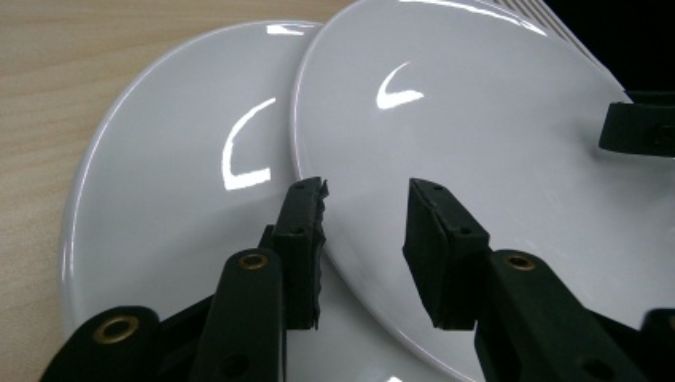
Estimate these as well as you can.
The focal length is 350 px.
How far into the scene is point 182,193, counting from the camera? Reply in plain English.
In camera coordinates, point 182,193 has a depth of 9.8 cm.
In this image, is point 66,214 over 6 cm away from the camera?
Yes.
which is nearer, point 403,174 or point 153,64
Reply in plain English.
From the camera's viewpoint, the closer of point 403,174 and point 153,64 is point 153,64.
